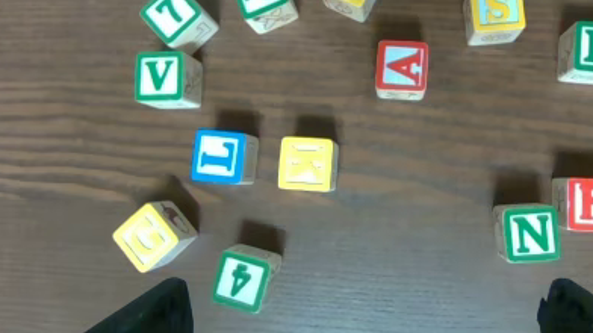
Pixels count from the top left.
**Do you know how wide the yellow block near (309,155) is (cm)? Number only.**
3.3

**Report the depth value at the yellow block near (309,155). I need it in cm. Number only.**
28.6

